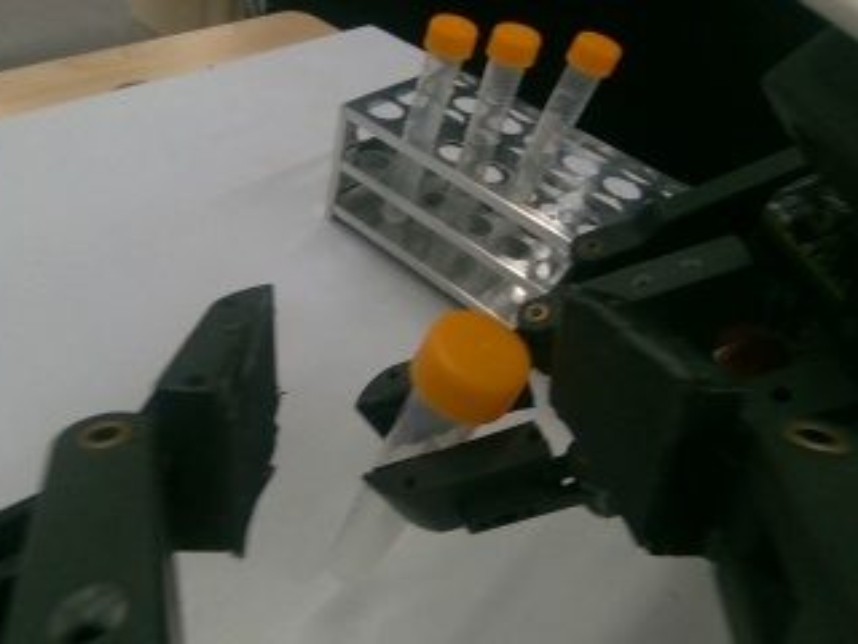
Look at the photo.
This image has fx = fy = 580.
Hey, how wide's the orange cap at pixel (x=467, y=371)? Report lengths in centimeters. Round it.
2 cm
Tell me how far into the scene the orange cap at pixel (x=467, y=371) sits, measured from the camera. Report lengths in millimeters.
104 mm
